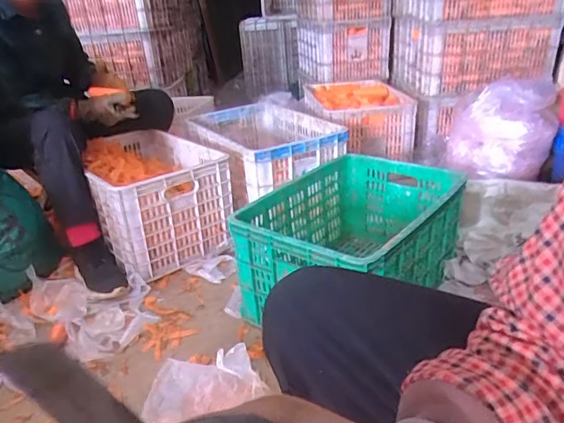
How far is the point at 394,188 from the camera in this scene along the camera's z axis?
1.24 meters

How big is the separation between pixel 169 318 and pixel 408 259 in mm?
569

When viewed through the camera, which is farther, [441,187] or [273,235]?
[441,187]

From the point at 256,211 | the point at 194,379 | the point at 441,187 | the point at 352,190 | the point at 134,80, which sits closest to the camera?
the point at 194,379

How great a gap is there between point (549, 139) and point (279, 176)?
2.446ft

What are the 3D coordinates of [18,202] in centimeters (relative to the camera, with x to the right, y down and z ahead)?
(-67.4, -2.3, 120.3)

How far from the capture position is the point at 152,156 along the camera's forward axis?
1.69m

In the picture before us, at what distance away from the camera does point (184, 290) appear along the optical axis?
121.8cm

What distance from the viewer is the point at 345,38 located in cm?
209.0

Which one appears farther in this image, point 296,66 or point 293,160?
point 296,66

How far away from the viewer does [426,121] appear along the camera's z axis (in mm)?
1743

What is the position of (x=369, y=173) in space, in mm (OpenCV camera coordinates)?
(238, -104, 1275)

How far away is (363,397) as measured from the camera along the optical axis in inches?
16.32

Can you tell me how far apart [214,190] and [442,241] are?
615 millimetres

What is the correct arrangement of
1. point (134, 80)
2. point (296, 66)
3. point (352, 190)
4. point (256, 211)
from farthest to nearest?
point (296, 66) > point (134, 80) > point (352, 190) > point (256, 211)

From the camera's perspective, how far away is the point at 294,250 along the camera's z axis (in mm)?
885

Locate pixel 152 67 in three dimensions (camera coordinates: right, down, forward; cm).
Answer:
(-63.5, -70.6, 231.2)

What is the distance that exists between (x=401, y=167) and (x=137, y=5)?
184.7 centimetres

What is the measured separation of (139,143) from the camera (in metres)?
1.64

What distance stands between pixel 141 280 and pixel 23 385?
1109 mm

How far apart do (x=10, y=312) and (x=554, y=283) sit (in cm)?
116.3

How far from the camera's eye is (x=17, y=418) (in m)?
0.87

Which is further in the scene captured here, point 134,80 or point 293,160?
point 134,80
